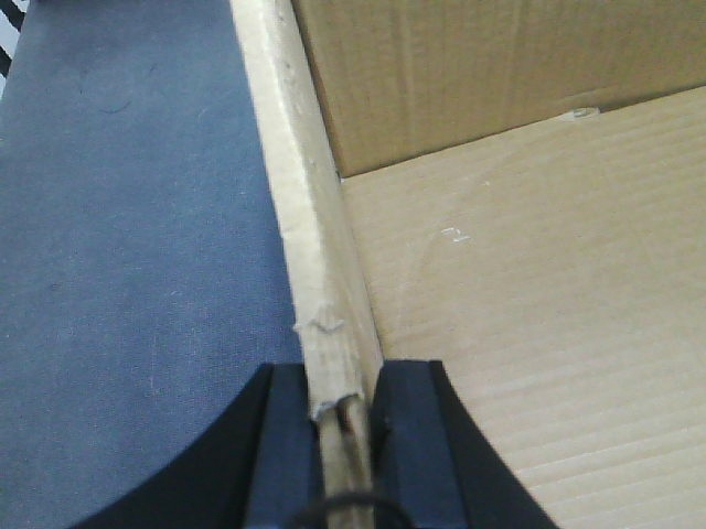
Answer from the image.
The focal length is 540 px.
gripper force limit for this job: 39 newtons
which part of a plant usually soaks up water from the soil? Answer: the roots
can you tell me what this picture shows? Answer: a close-up of dark gripper fingers at the worn edge of an empty-looking cardboard box, with a blue surface beside it.
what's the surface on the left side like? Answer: it's a plain, dark blue surface with a few faint marks and specks.
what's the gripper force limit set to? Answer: the gripper force limit is 39 newtons.
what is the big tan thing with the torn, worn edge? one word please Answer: box
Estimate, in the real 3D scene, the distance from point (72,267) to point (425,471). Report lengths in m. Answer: Roughly 0.46 metres in a straight line.
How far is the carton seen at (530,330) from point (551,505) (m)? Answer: approx 0.08 metres
